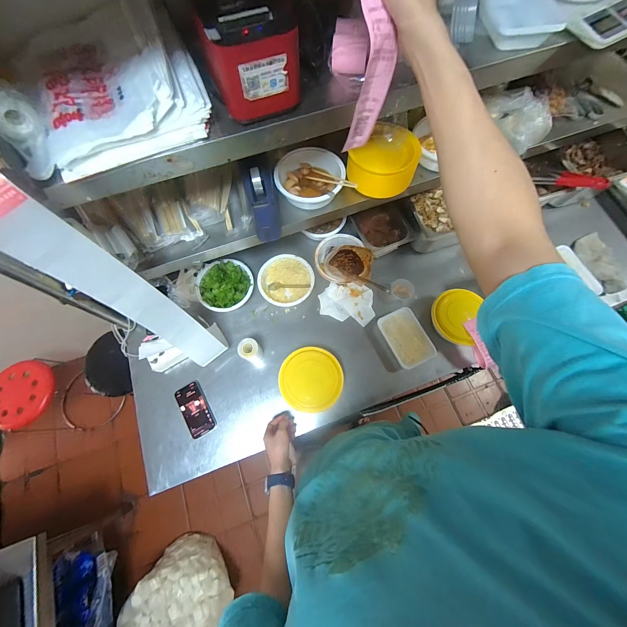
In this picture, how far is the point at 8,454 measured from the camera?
1.54 m

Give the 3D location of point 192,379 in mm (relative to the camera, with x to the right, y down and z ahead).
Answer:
(-353, 193, 778)

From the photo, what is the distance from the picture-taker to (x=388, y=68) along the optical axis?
0.34m

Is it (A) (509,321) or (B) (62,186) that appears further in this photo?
(B) (62,186)

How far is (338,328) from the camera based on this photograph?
0.82m

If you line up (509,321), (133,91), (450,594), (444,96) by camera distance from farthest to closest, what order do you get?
(133,91)
(444,96)
(509,321)
(450,594)

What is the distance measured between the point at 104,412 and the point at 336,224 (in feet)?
5.64

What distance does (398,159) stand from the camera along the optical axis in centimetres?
64.1

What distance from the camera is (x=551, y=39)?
1.596ft

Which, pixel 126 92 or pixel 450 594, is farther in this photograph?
pixel 126 92

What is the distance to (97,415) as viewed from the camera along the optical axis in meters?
1.58

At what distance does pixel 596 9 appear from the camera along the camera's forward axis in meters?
0.51

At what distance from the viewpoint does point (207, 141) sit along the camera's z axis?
1.376 feet

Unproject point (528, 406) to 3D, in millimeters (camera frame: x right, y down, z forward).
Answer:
(199, 86, 246)

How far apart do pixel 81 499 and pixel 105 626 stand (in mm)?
631

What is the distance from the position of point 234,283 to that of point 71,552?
4.517ft

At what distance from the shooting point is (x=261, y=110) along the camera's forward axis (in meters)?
0.41

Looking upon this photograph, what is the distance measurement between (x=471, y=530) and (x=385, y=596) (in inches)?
3.42

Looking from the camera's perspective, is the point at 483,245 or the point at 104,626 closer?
the point at 483,245

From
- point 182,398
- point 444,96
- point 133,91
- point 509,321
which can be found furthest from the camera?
point 182,398

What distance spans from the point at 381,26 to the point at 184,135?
0.30m

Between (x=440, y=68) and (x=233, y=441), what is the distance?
2.760 feet

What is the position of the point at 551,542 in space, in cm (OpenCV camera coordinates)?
(14.9, 14.3, 16.7)
